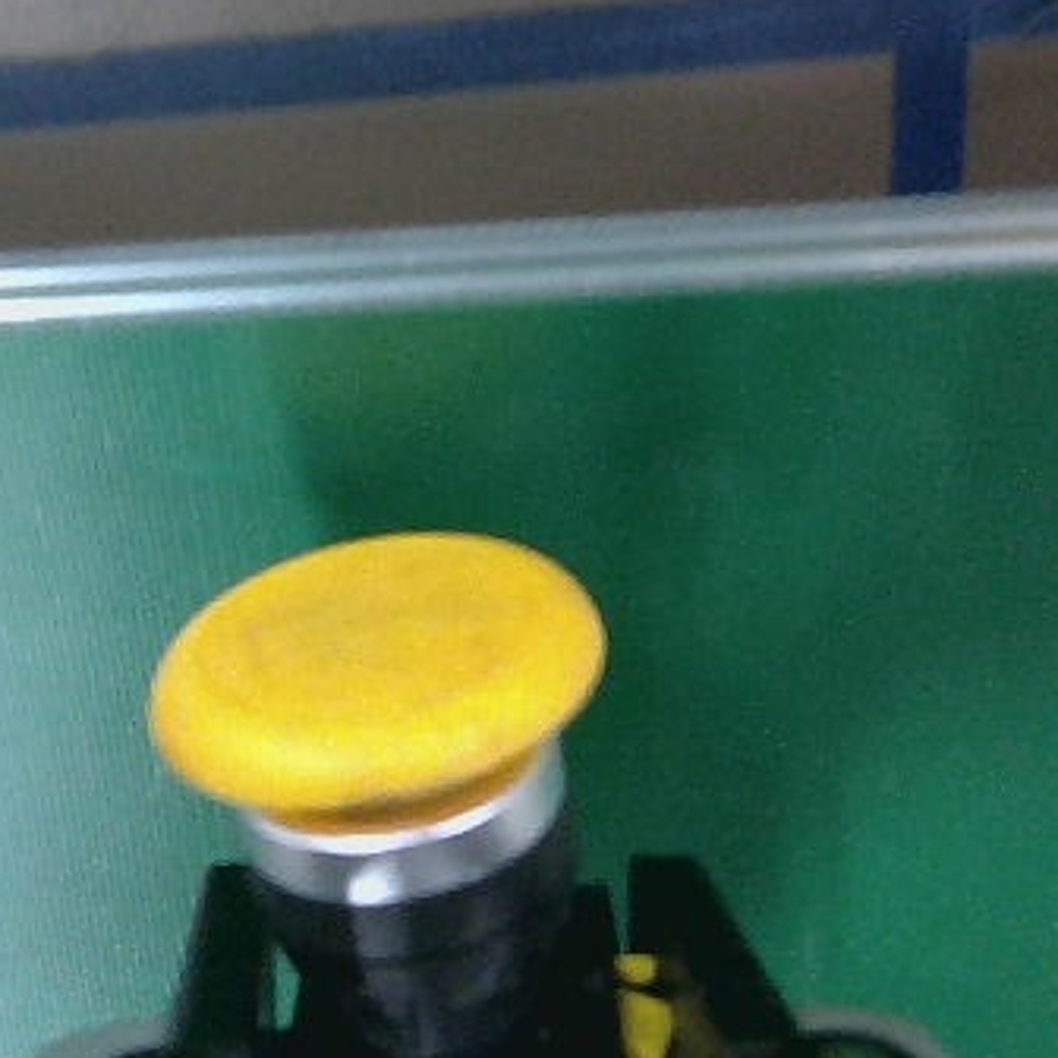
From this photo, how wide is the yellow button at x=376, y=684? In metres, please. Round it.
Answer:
Roughly 0.04 m.
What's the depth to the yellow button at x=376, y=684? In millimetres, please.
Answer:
Roughly 124 mm.
